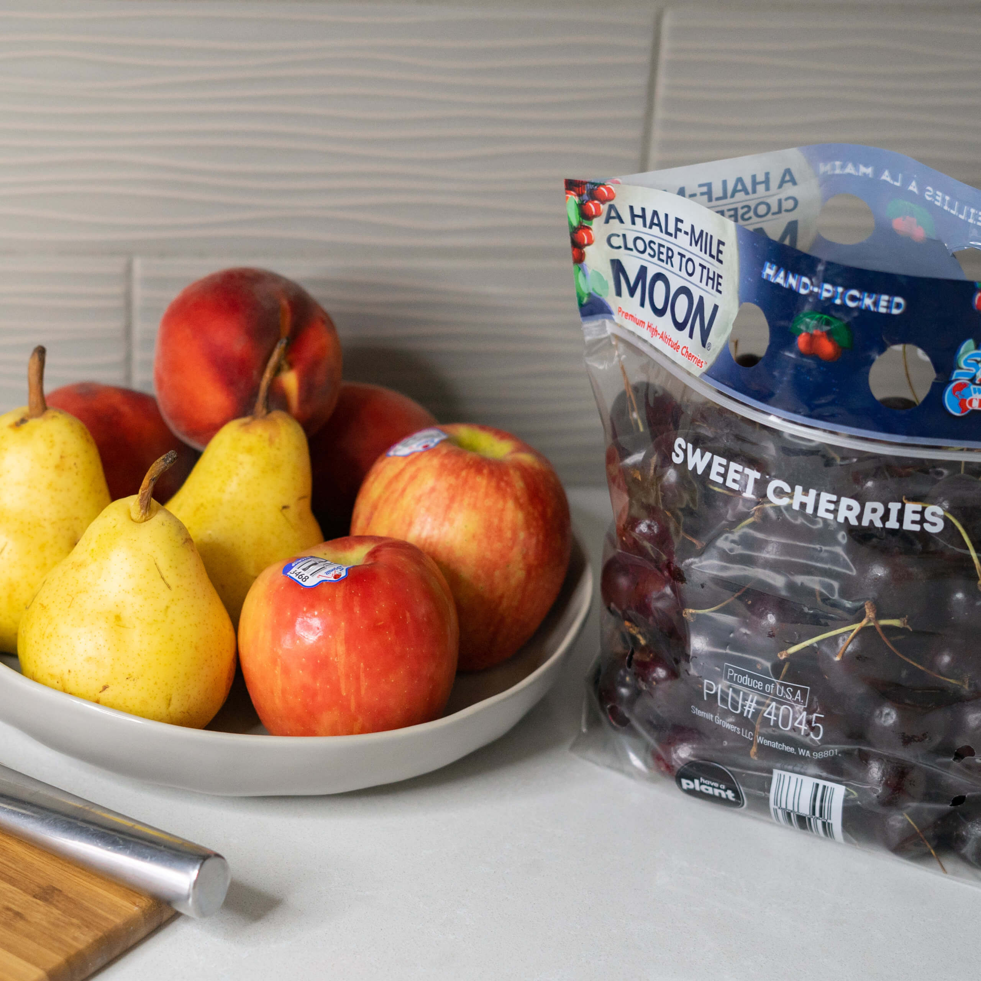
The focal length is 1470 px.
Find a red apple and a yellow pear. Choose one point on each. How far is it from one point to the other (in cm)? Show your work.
Red apple: at (477, 527), depth: about 54.3 cm
Yellow pear: at (249, 497), depth: about 55.2 cm
Difference in the image plane: about 8.6 cm
Depth difference = 55.2 - 54.3 = 0.9 cm
Straight-line distance = sqrt(difference in the image plane^2 + depth difference^2) = sqrt(8.6^2 + 0.9^2) = 8.6 cm
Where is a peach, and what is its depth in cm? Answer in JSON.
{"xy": [239, 353], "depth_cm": 58.4}
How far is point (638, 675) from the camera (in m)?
0.514
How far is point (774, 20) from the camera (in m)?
0.671
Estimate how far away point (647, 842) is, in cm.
49.2
